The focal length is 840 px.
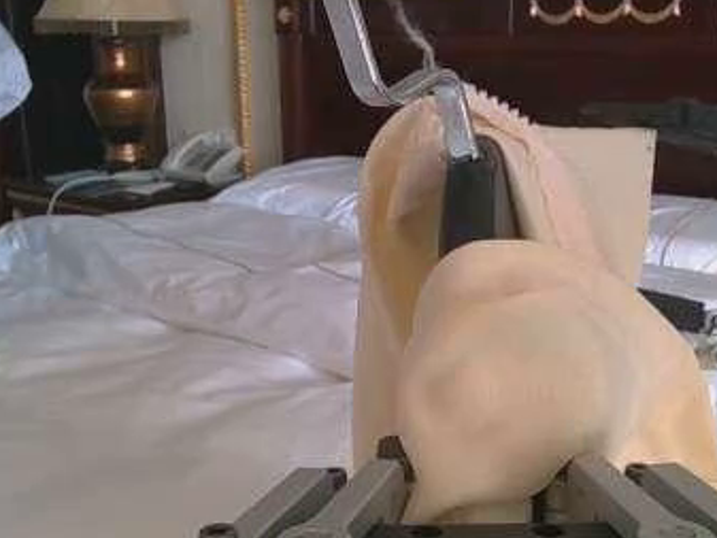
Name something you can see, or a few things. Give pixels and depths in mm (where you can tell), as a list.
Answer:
- dark headboard (698, 15): 1656 mm
- black clothes hanger (471, 196)
- lamp (107, 7): 2373 mm

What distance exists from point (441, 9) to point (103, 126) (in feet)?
3.72

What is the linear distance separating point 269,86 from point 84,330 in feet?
4.73

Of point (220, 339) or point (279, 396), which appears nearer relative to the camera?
point (279, 396)

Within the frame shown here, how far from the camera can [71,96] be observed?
3.54m

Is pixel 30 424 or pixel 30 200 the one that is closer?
pixel 30 424

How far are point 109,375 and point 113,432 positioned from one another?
0.561ft

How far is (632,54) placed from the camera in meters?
1.76

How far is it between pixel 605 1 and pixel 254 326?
1128 millimetres

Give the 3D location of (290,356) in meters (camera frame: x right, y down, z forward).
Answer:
(-0.085, 0.111, 1.080)

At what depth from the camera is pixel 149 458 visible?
0.85 metres

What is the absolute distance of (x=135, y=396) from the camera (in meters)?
0.99

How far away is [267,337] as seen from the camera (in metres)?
1.12

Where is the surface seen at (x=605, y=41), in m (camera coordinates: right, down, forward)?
(0.542, -0.500, 1.792)

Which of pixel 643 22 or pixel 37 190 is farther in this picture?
pixel 37 190

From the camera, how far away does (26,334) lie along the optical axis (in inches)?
47.92

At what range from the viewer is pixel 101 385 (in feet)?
3.37

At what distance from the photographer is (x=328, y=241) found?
150.8 centimetres
